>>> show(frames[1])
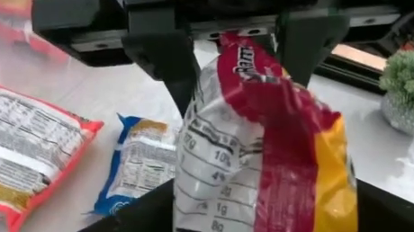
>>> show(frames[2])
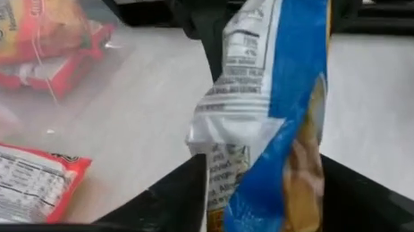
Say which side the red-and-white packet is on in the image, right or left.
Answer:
left
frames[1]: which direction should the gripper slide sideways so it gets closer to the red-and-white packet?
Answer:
left
